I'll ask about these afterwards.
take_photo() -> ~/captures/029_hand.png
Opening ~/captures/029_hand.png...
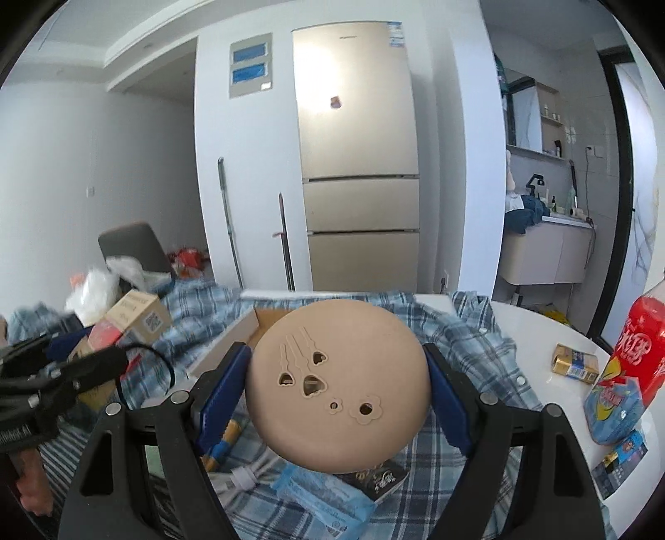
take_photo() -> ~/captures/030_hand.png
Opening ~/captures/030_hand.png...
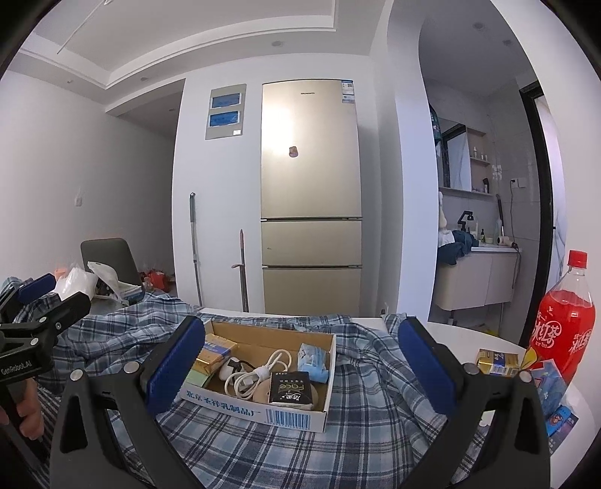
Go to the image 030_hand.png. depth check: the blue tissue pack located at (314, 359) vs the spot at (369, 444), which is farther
the blue tissue pack located at (314, 359)
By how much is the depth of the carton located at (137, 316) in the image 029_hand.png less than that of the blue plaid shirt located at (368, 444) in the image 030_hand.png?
55 mm
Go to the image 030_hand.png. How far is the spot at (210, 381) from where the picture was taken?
278 mm
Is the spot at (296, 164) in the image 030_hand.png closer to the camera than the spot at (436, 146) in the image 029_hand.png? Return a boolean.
true
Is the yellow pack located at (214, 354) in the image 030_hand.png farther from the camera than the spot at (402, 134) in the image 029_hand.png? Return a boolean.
false
